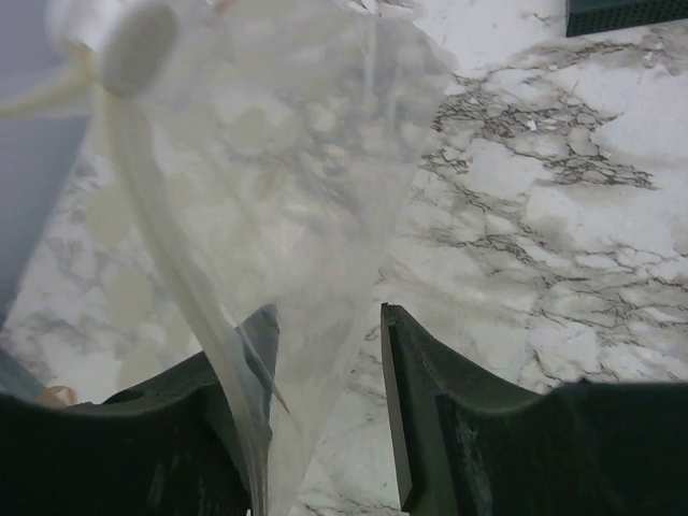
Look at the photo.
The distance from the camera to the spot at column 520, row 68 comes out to 12.7 in.
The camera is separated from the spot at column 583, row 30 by 12.0 in.
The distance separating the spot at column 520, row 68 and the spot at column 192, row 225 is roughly 12.6 in.
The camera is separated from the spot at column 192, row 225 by 16.2 in.
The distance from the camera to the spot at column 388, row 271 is 13.0 in.
